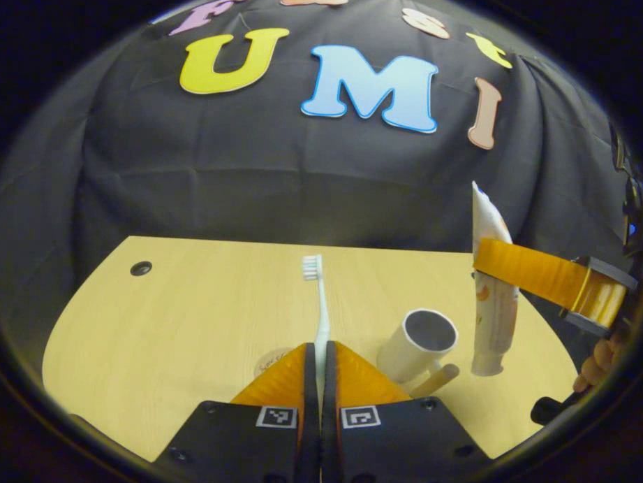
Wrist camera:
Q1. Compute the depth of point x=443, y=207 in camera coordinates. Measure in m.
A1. 0.701

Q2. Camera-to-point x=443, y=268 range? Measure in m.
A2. 0.609

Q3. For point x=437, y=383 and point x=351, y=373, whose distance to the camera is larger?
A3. point x=437, y=383

